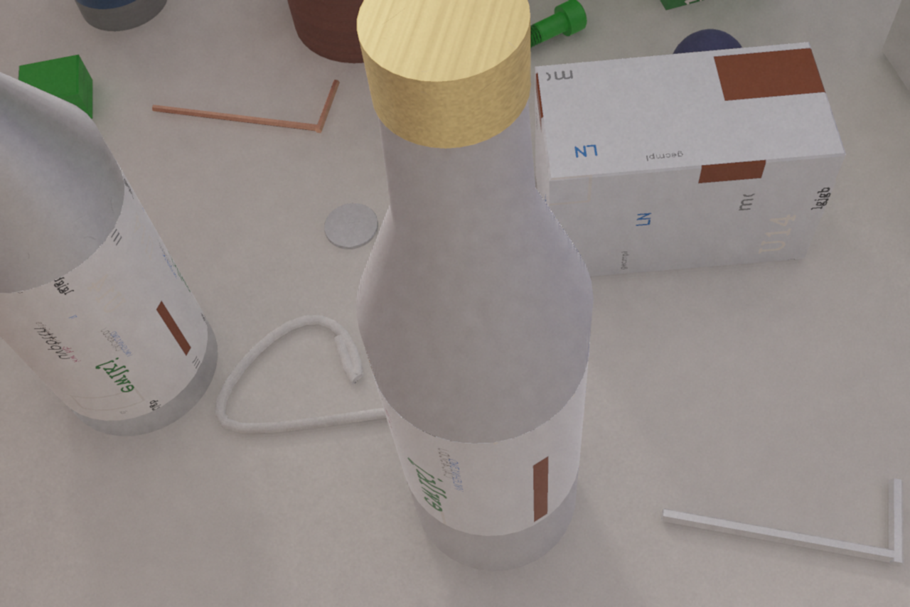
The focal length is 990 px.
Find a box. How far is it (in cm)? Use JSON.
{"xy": [687, 156], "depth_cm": 35.7}
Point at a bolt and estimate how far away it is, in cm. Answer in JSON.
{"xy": [559, 23], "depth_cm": 47.6}
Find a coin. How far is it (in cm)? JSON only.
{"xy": [351, 226], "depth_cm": 43.4}
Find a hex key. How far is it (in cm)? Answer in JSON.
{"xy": [257, 119], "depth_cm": 46.9}
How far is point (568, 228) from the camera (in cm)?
38.3
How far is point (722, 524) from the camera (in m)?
0.351
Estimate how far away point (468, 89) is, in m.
0.166
